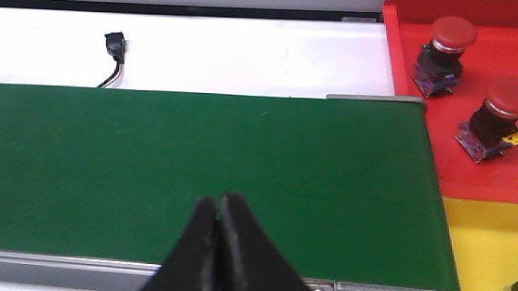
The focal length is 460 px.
Prompt: Teleop check — nudging the hand 40 inches forward, would it still be short of the small black connector at x=115, y=40? (yes/no)
Response: no

Prompt: tool tip to the yellow tray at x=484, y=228, distance please
Give it in inches. Use a full sentence.
Response: The straight-line distance between the gripper tips and the yellow tray is 13.1 inches.

Prompt: Is the small black connector at x=115, y=40 on the left or right of the gripper as seen in the photo? Use a full sentence.
Response: To bring the tool in line with the small black connector at x=115, y=40, nudge it left.

Prompt: Straight-line distance, gripper fingertips to the red button at x=455, y=33 (inches)? Use a full sentence.
Response: The distance from the fingertips to the red button at x=455, y=33 is 14.2 inches.

